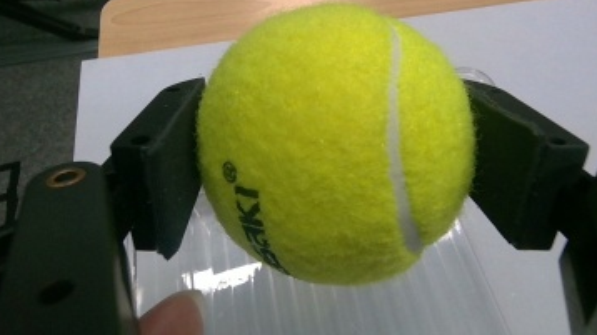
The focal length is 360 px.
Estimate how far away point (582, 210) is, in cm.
7.3
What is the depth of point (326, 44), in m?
0.074
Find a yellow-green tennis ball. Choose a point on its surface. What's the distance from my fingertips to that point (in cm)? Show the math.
Where the fingertips would meet: pixel (321, 119), depth: about 10.8 cm
Yellow-green tennis ball: pixel (336, 130), depth: about 7.0 cm
Ahead = object depth - fingertip depth = 7.0 - 10.8 = -3.8 cm
Right of the fingertips: about 0.1 cm
Down from the fingertips: about 0.4 cm
Distance = sqrt(ahead^2 + right^2 + down^2) = sqrt((-3.8)^2 + 0.1^2 + 0.4^2) = 3.8 cm
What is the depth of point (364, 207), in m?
0.073
